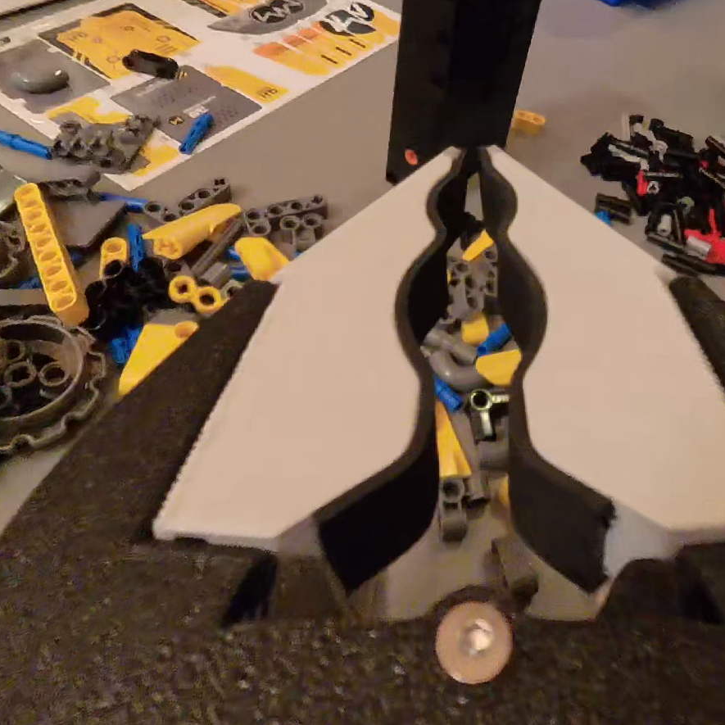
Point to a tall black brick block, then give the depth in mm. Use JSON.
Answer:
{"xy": [467, 31], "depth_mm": 202}

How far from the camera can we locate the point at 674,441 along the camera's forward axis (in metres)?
0.071

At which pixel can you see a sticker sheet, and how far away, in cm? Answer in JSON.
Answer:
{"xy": [169, 48], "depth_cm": 32.1}

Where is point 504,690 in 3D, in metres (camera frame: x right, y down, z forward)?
(0.011, 0.024, 0.056)

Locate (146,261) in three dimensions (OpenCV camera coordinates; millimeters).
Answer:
(-68, -36, 228)

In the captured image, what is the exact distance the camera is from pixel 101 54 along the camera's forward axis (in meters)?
0.315

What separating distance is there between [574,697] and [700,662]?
0.010 meters

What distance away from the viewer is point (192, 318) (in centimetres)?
21.9

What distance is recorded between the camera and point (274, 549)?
0.231ft

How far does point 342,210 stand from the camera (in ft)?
0.867

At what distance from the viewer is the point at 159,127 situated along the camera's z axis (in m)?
0.287

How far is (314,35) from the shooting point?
0.336 meters

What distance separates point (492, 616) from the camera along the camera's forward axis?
60mm
